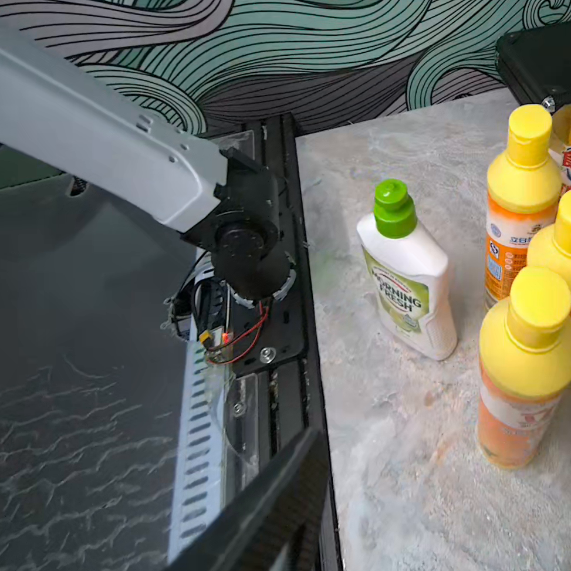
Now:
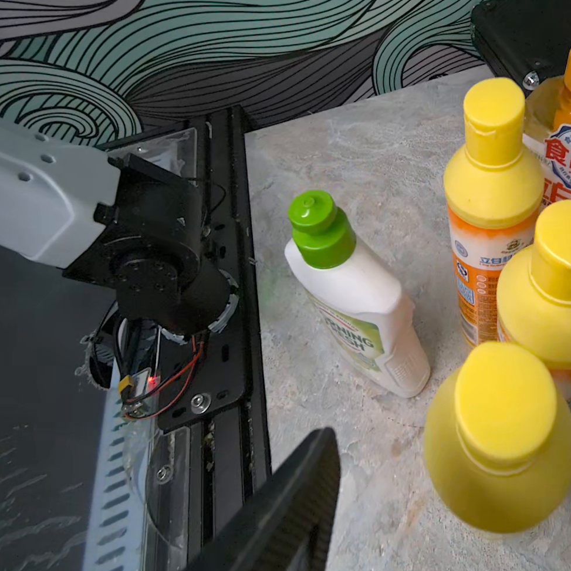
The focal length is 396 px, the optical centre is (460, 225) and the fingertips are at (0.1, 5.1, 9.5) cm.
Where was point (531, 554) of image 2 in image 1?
[538, 485]
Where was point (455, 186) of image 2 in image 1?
[496, 180]
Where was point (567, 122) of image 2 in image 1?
out of view
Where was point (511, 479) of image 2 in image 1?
[542, 357]
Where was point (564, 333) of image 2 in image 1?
out of view
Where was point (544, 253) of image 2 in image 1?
[563, 220]
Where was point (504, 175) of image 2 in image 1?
[534, 173]
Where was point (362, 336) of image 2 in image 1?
[413, 297]
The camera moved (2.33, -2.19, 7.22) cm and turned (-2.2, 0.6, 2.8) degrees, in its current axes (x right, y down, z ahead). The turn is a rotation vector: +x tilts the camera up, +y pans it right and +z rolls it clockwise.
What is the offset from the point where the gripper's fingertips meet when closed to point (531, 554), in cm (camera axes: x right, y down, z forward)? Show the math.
Match in image 1: (538, 485)
Lens distortion: small
Without the rotation = (538, 485) rotated by (2.2, -0.6, -2.8) degrees = (544, 459)
Parallax in y = 459 - 554 = -95 px
Pixels from centre = 459 - 225 = 234 px
Depth = (focal length * move down - pixels from centre * move ahead) / parallax = (396 * (-2.19) - 234 * 7.22) / (-95) = (-867.24 - 1689.48) / (-95) = -2556.72 / (-95) = 26.9 cm
Right of the camera: about 4.8 cm
Down from the camera: about 20.9 cm
From the fingertips = (right, down, depth) - fingertips = (4.8, 20.9, 26.9) - (0.1, 5.1, 9.5) = (4.7, 15.8, 17.4) cm
Between the fingers? no
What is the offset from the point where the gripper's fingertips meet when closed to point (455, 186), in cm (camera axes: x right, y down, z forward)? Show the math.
Match in image 1: (496, 180)
Lens distortion: small
Without the rotation = (496, 180) rotated by (2.2, -0.6, -2.8) degrees = (489, 163)
Parallax in x = 489 - 455 = 34 px
Pixels from centre = 489 - 460 = 29 px
Depth = (focal length * move right - pixels from centre * move ahead) / parallax = (396 * 2.33 - 29 * 7.22) / 34 = (922.68 - 209.38) / 34 = 713.3 / 34 = 21.0 cm
Right of the camera = (x - centre x) * depth / focal length = (455 - 460) * 21.0 / 396 = -0.3 cm
Down from the camera = (y - centre y) * depth / focal length = (186 - 225) * 21.0 / 396 = -2.1 cm
From the fingertips = (right, down, depth) - fingertips = (-0.3, -2.1, 21.0) - (0.1, 5.1, 9.5) = (-0.4, -7.2, 11.5) cm
Between the fingers? no
